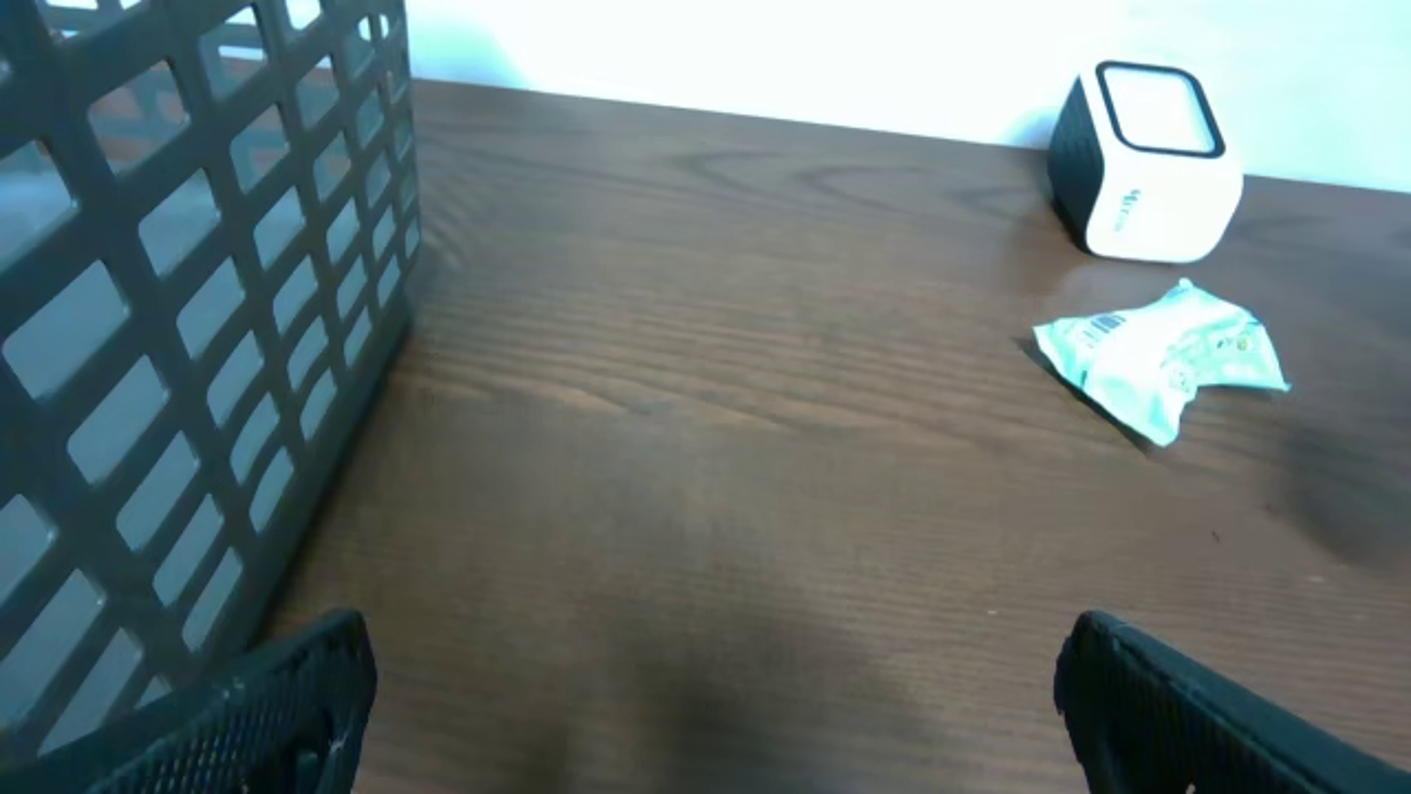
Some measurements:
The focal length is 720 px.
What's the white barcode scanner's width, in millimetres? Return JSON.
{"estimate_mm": 115}

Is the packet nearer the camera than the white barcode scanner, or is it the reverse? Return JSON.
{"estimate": "packet"}

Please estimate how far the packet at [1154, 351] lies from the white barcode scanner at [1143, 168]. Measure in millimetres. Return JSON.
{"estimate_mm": 144}

